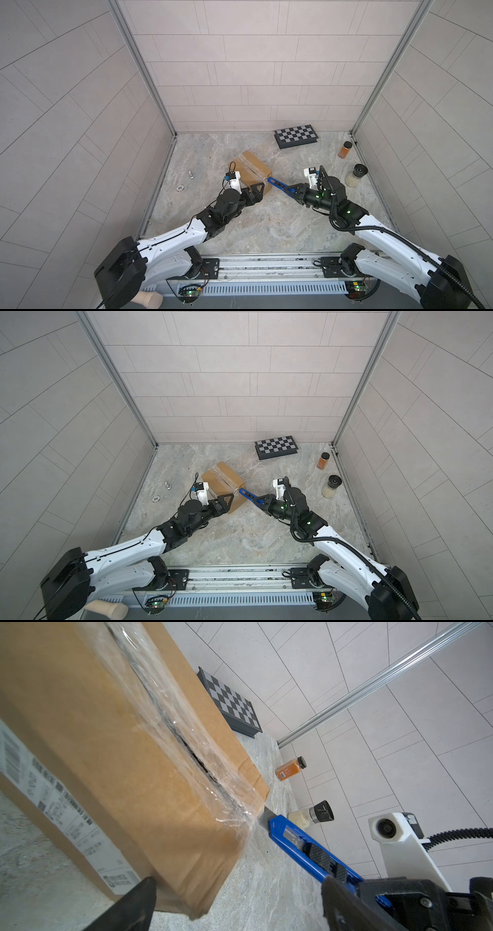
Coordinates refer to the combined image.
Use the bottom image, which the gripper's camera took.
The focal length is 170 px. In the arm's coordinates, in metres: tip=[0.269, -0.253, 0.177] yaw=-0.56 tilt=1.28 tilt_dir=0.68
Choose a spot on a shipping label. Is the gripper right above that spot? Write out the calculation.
Shipping label: at (53, 803)
Spot straight below the gripper: (216, 890)
Offset right in the picture ≈ -0.088 m
Offset up in the picture ≈ 0.038 m
Picture right, in the arm's axes = (cos(yaw), sin(yaw)) = (cos(-0.56), sin(-0.56)) = (0.847, -0.531)
Picture up, in the arm's axes = (-sin(yaw), cos(yaw)) = (0.531, 0.847)
Move = offset right · picture right + offset up · picture up = -0.088 · (0.847, -0.531) + 0.038 · (0.531, 0.847) = (-0.054, 0.079) m
New position = tip + move = (0.269, -0.253) + (-0.054, 0.079) = (0.215, -0.174) m
Length of the move = √((-0.054)² + 0.079²) = 0.096 m
Lined up (within 0.02 m)? 0.096 ≥ 0.02, so no
